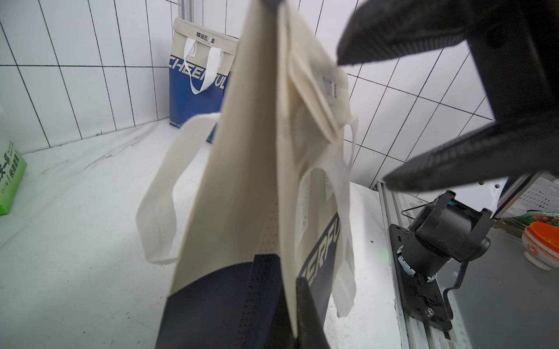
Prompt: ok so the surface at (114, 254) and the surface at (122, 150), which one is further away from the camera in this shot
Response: My answer is the surface at (122, 150).

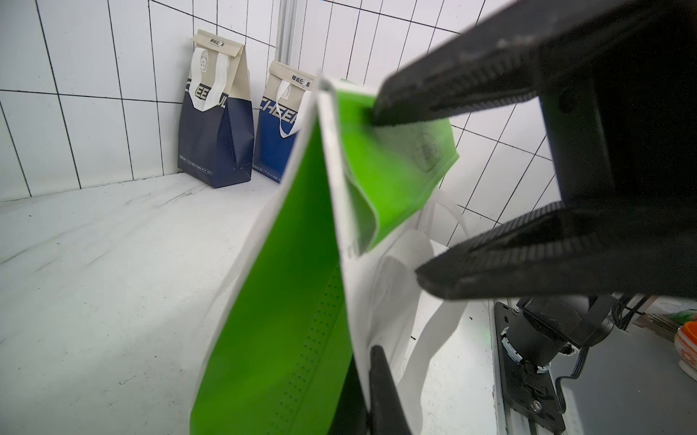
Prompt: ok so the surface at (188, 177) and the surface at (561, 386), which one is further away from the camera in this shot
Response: My answer is the surface at (188, 177).

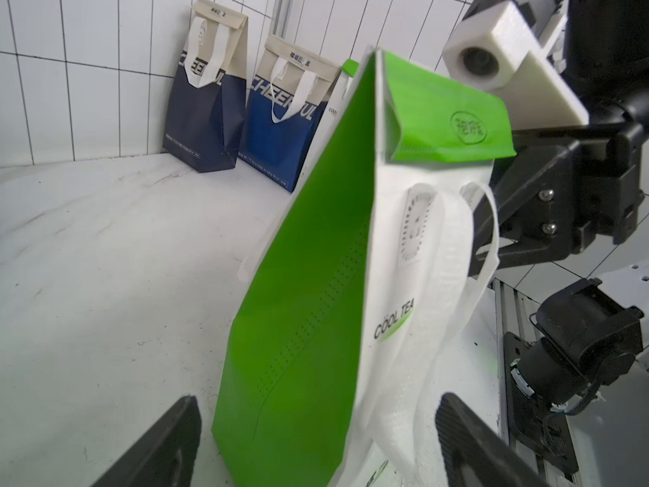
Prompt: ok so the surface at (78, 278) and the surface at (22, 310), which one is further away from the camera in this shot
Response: My answer is the surface at (78, 278).

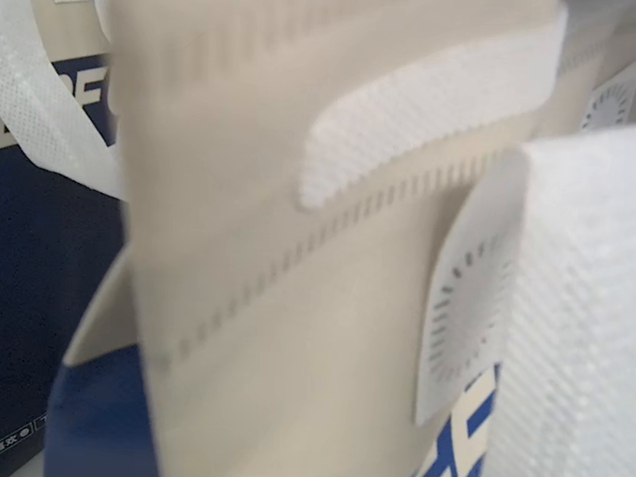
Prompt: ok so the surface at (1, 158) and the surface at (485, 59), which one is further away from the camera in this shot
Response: My answer is the surface at (1, 158).

